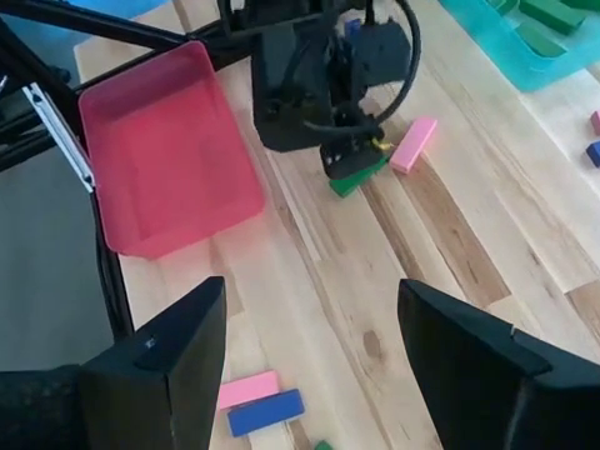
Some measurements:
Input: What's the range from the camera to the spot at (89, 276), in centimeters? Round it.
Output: Looks like 146 cm.
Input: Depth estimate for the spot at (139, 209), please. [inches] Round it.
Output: Close to 21 in.
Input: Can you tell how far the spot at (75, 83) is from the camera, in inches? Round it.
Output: Its depth is about 26 in.
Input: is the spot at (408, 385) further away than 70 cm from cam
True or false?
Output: False.
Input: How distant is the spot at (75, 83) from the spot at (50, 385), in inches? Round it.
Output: Looks like 30 in.
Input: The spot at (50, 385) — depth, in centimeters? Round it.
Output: The spot at (50, 385) sits about 4 cm away.
